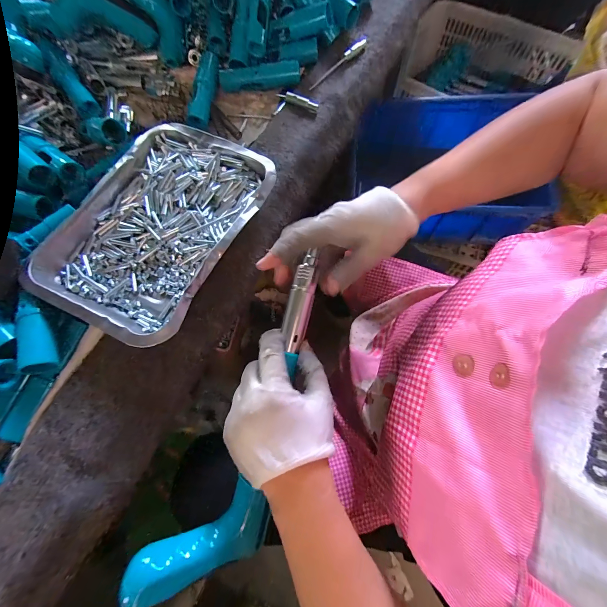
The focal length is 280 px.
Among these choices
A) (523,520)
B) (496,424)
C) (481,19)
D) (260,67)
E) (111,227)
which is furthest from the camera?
(481,19)

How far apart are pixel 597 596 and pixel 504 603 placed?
0.043 m

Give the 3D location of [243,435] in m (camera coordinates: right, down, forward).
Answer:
(-0.046, 0.101, 0.215)

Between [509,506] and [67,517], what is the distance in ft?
1.117

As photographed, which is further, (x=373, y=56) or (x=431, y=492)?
(x=373, y=56)

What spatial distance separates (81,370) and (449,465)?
0.338 metres

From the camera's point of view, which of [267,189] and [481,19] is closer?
[267,189]

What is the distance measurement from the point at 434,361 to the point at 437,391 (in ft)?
0.079

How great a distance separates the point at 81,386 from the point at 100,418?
1.51 inches

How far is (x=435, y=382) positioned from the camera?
0.221m

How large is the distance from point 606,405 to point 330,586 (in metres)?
0.215

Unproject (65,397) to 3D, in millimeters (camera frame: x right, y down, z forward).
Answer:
(-232, 92, 274)

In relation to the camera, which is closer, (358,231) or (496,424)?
(496,424)

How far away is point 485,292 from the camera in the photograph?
22.7 cm

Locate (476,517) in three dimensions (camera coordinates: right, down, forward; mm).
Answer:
(100, 123, 162)

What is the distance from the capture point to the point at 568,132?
0.850ft

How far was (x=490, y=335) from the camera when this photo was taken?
196 mm

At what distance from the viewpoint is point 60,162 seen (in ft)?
1.131

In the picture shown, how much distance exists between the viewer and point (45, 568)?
0.237m

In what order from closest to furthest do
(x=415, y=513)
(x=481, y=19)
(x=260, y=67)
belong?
(x=415, y=513) → (x=260, y=67) → (x=481, y=19)

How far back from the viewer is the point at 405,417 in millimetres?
235

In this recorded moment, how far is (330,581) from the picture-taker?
20.6cm

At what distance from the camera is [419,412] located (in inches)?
8.78
